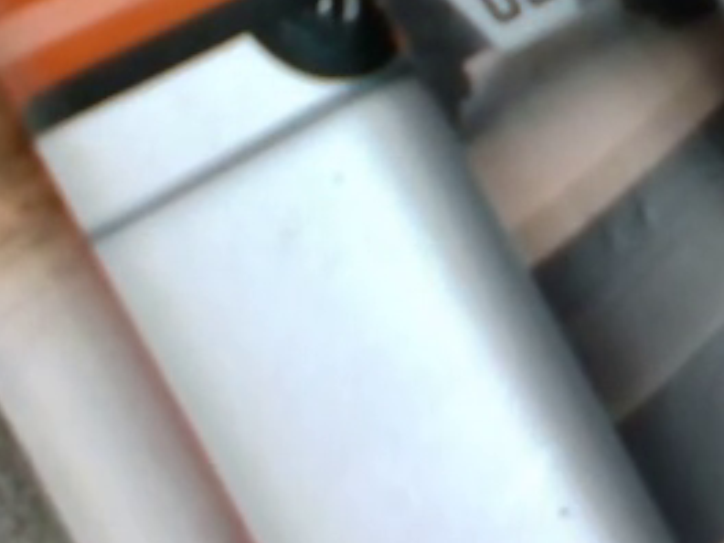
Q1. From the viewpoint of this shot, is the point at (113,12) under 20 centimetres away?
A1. yes

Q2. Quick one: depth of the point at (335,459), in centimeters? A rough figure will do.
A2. 10

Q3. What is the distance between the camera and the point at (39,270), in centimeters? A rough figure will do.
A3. 10

